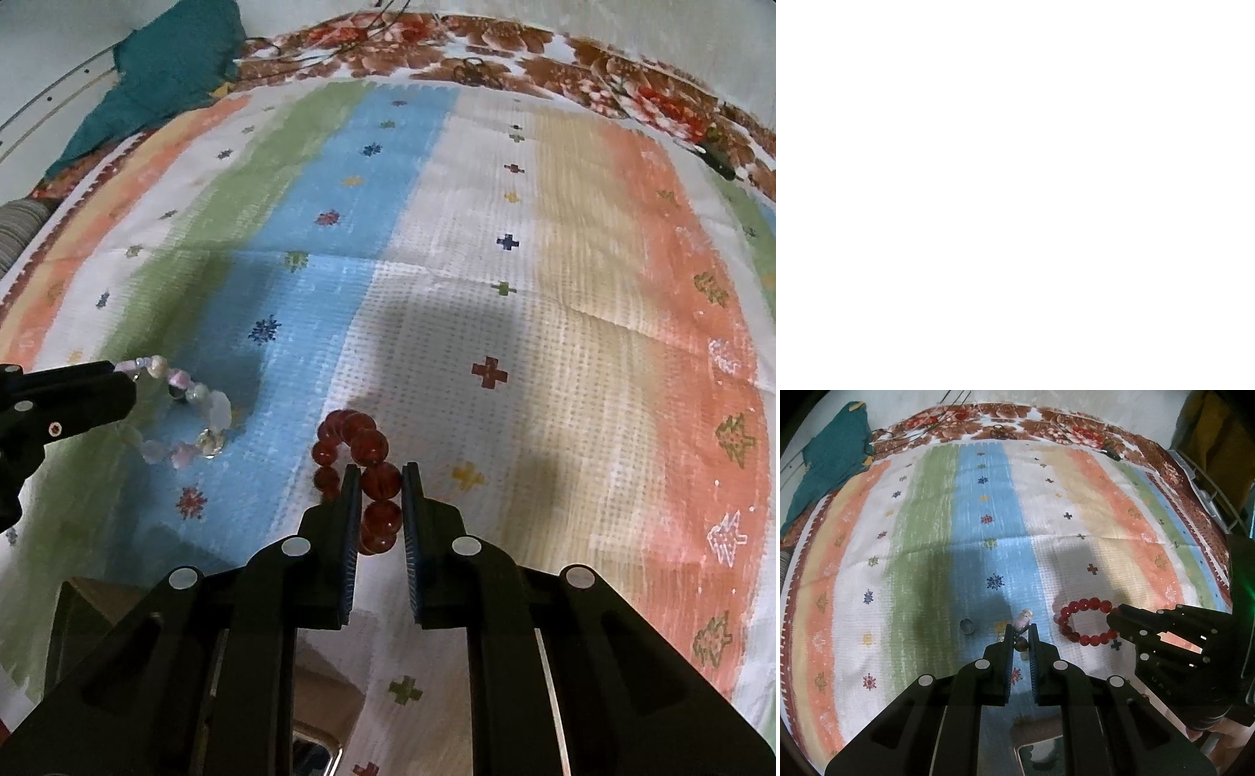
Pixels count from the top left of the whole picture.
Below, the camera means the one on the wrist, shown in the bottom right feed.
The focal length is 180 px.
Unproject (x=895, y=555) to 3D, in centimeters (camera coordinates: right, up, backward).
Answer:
(-18.7, 4.5, -22.3)

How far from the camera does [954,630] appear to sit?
0.647 ft

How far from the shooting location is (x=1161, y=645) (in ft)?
0.325

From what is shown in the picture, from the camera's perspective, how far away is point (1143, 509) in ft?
1.223

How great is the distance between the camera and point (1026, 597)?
8.94 inches

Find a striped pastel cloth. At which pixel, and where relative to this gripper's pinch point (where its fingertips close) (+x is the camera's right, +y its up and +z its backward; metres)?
(987, 508), offset (-0.056, 0.165, -0.155)

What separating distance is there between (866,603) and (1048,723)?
28.2 centimetres

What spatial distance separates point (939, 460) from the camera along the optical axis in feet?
1.117

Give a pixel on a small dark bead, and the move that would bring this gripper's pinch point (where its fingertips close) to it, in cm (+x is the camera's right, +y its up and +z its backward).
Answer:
(966, 626), offset (-6.2, -1.2, -7.2)

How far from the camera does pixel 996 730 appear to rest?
0.153m

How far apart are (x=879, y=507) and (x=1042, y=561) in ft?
1.117

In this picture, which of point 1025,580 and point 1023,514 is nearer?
point 1025,580

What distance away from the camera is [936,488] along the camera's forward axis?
0.297 metres

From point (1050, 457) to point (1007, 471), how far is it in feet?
0.539

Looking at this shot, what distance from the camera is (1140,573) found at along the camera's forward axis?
0.894ft

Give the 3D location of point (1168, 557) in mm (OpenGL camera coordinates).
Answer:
(338, 65, -312)

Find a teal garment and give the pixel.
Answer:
(833, 460)

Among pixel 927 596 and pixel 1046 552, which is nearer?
pixel 927 596

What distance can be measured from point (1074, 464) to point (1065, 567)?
36.1 centimetres

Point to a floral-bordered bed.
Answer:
[1047, 422]

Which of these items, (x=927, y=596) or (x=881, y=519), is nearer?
(x=927, y=596)
